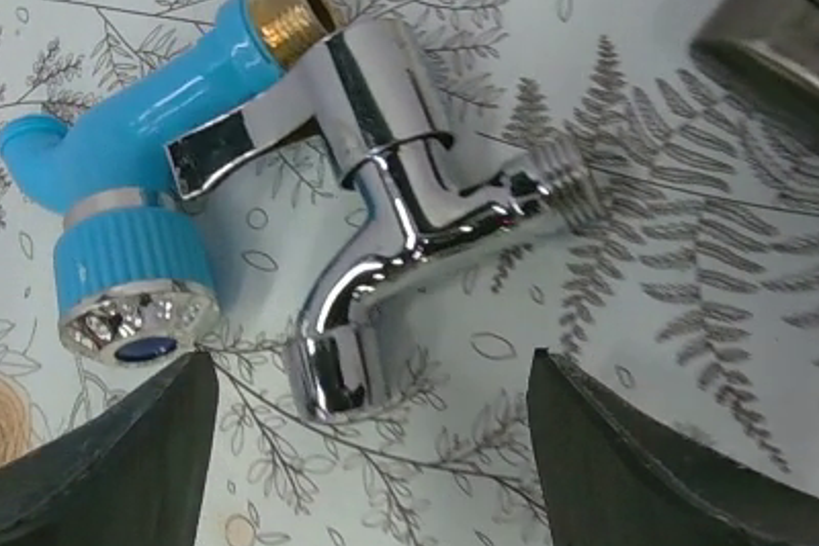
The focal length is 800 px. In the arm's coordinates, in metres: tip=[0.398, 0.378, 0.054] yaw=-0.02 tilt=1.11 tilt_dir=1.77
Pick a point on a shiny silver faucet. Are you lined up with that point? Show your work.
Shiny silver faucet: at (359, 93)
Where the gripper would land if lowered vertically: (440, 384)
Gap right in the image ≈ -0.007 m
Gap up in the image ≈ 0.062 m
Image right, in the arm's axes = (cos(yaw), sin(yaw)) = (cos(-0.02), sin(-0.02)) = (1.000, -0.020)
Image up, in the arm's axes = (-sin(yaw), cos(yaw)) = (0.020, 1.000)
Move = gap right × image right + gap up × image up = -0.007 × (1.000, -0.020) + 0.062 × (0.020, 1.000) = (-0.006, 0.062) m
New position = tip + move = (0.398, 0.378) + (-0.006, 0.062) = (0.392, 0.440) m
Distance to move = √((-0.006)² + 0.062²) = 0.062 m
Lined up (within 0.02 m)? 0.062 ≥ 0.02, so no
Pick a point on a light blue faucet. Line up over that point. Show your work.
Light blue faucet: at (136, 289)
Where the gripper would land if lowered vertically: (440, 384)
Gap right in the image ≈ -0.062 m
Gap up in the image ≈ 0.023 m
Image right, in the arm's axes = (cos(yaw), sin(yaw)) = (cos(-0.02), sin(-0.02)) = (1.000, -0.020)
Image up, in the arm's axes = (-sin(yaw), cos(yaw)) = (0.020, 1.000)
Move = gap right × image right + gap up × image up = -0.062 × (1.000, -0.020) + 0.023 × (0.020, 1.000) = (-0.062, 0.024) m
New position = tip + move = (0.398, 0.378) + (-0.062, 0.024) = (0.336, 0.402) m
Distance to move = √((-0.062)² + 0.024²) = 0.066 m
Lined up to begin with (within 0.02 m)? 0.066 ≥ 0.02, so no
